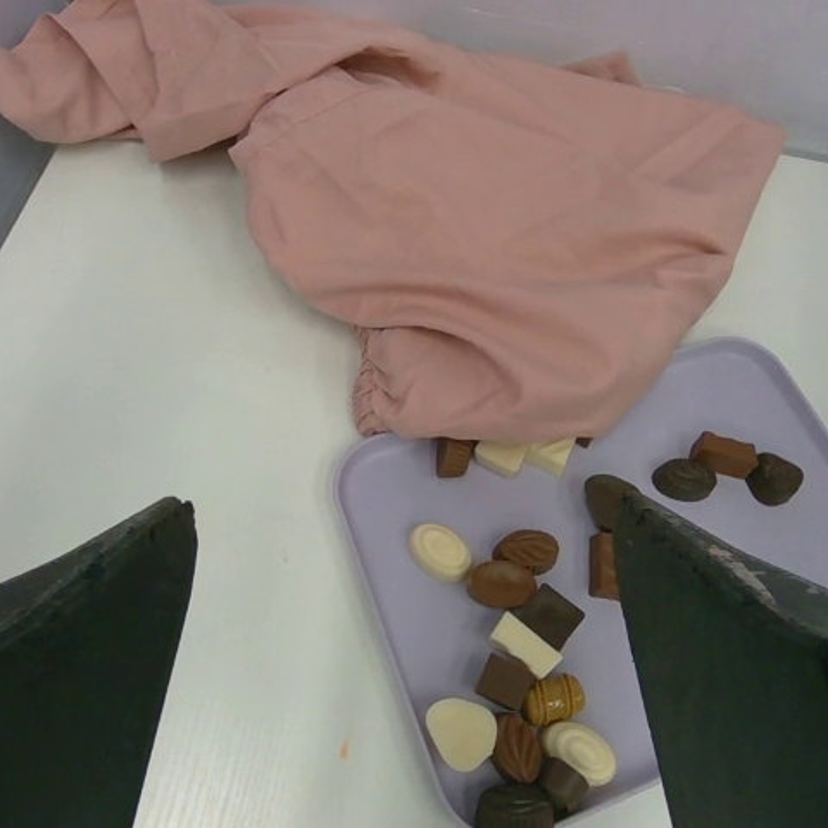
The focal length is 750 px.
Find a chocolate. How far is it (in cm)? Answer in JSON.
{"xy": [682, 478], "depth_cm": 43.6}
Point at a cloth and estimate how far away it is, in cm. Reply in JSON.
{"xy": [504, 199], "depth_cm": 48.2}
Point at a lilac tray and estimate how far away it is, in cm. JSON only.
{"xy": [727, 392], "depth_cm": 48.3}
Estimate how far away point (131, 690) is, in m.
0.114
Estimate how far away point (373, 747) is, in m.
0.364
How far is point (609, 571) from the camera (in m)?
0.408
